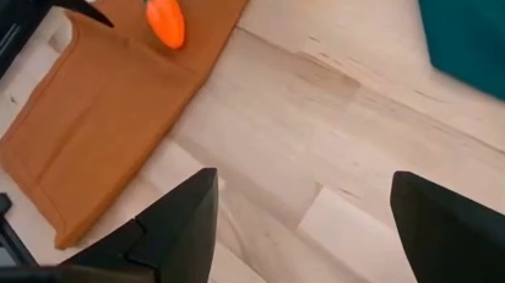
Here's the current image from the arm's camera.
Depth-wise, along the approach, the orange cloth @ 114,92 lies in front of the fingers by 35.0 cm.
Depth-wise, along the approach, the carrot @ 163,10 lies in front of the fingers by 35.4 cm.
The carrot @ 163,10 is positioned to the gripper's left.
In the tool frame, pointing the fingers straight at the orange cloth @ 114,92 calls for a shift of 18.5 cm left and 7.7 cm down.
